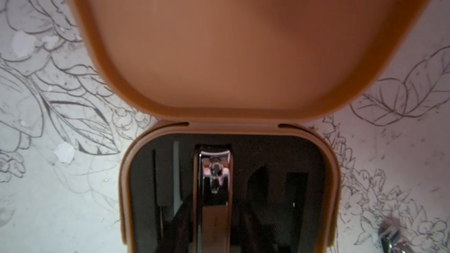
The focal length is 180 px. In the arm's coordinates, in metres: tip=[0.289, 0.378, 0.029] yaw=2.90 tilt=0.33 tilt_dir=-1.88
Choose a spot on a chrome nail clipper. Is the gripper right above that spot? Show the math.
Chrome nail clipper: at (214, 177)
Spot straight below the gripper: (216, 214)
Error right in the image ≈ -0.001 m
Error up in the image ≈ 0.024 m
Image right, in the arm's axes = (cos(yaw), sin(yaw)) = (cos(2.90), sin(2.90)) = (-0.971, 0.239)
Image up, in the arm's axes = (-sin(yaw), cos(yaw)) = (-0.239, -0.971)
Move = error right × image right + error up × image up = -0.001 × (-0.971, 0.239) + 0.024 × (-0.239, -0.971) = (-0.005, -0.024) m
New position = tip + move = (0.289, 0.378) + (-0.005, -0.024) = (0.284, 0.354) m
Length of the move = √((-0.005)² + (-0.024)²) = 0.025 m
Lined up (within 0.02 m)? 0.025 ≥ 0.02, so no
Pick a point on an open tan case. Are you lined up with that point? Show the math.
Open tan case: at (126, 190)
Spot straight below the gripper: (216, 214)
Error right in the image ≈ -0.043 m
Error up in the image ≈ 0.016 m
Image right, in the arm's axes = (cos(yaw), sin(yaw)) = (cos(2.90), sin(2.90)) = (-0.971, 0.239)
Image up, in the arm's axes = (-sin(yaw), cos(yaw)) = (-0.239, -0.971)
Move = error right × image right + error up × image up = -0.043 × (-0.971, 0.239) + 0.016 × (-0.239, -0.971) = (0.038, -0.026) m
New position = tip + move = (0.289, 0.378) + (0.038, -0.026) = (0.327, 0.352) m
Length of the move = √(0.038² + (-0.026)²) = 0.046 m
Lined up (within 0.02 m)? 0.046 ≥ 0.02, so no
